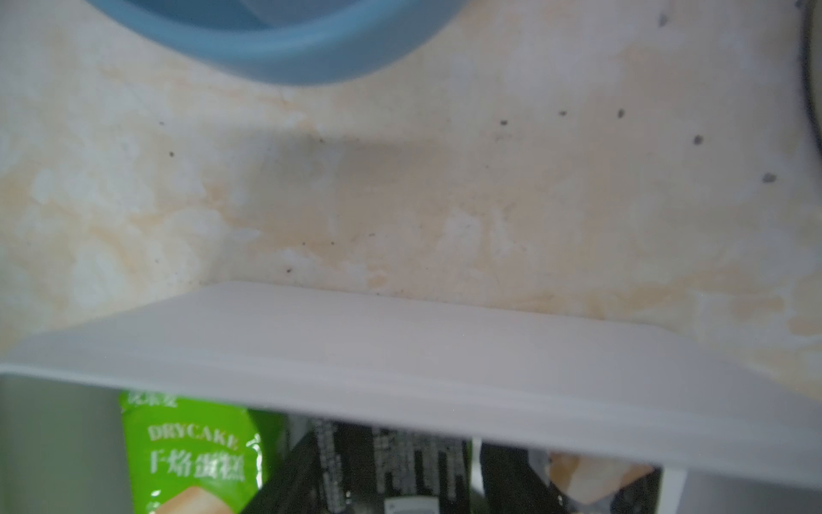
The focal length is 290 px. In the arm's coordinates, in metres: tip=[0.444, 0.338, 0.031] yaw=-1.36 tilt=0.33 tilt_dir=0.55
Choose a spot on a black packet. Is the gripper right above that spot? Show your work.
Black packet: at (372, 479)
Where the gripper would land: (407, 431)
Gap right in the picture ≈ -0.007 m
Gap up in the picture ≈ 0.000 m
Picture right, in the arm's axes = (cos(yaw), sin(yaw)) = (cos(-1.36), sin(-1.36)) = (0.209, -0.978)
Picture up, in the arm's axes = (-sin(yaw), cos(yaw)) = (0.978, 0.209)
Move = gap right × picture right + gap up × picture up = -0.007 × (0.209, -0.978) + 0.000 × (0.978, 0.209) = (-0.001, 0.007) m
New position = tip + move = (0.444, 0.338) + (-0.001, 0.007) = (0.443, 0.345) m
Length of the move = √((-0.001)² + 0.007²) = 0.007 m
Lined up (within 0.02 m)? 0.007 < 0.02, so yes
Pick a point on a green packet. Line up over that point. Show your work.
Green packet: at (204, 450)
Where the gripper would land: (407, 431)
Gap right in the picture ≈ -0.055 m
Gap up in the picture ≈ 0.004 m
Picture right, in the arm's axes = (cos(yaw), sin(yaw)) = (cos(-1.36), sin(-1.36)) = (0.209, -0.978)
Picture up, in the arm's axes = (-sin(yaw), cos(yaw)) = (0.978, 0.209)
Move = gap right × picture right + gap up × picture up = -0.055 × (0.209, -0.978) + 0.004 × (0.978, 0.209) = (-0.008, 0.055) m
New position = tip + move = (0.444, 0.338) + (-0.008, 0.055) = (0.436, 0.393) m
Length of the move = √((-0.008)² + 0.055²) = 0.056 m
Lined up before the move (within 0.02 m)? 0.056 ≥ 0.02, so no
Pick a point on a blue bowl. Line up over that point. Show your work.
Blue bowl: at (321, 41)
Where the gripper would land: (407, 431)
Gap right in the picture ≈ -0.012 m
Gap up in the picture ≈ 0.094 m
Picture right, in the arm's axes = (cos(yaw), sin(yaw)) = (cos(-1.36), sin(-1.36)) = (0.209, -0.978)
Picture up, in the arm's axes = (-sin(yaw), cos(yaw)) = (0.978, 0.209)
Move = gap right × picture right + gap up × picture up = -0.012 × (0.209, -0.978) + 0.094 × (0.978, 0.209) = (0.089, 0.031) m
New position = tip + move = (0.444, 0.338) + (0.089, 0.031) = (0.533, 0.369) m
Length of the move = √(0.089² + 0.031²) = 0.094 m
Lined up before the move (within 0.02 m)? 0.094 ≥ 0.02, so no
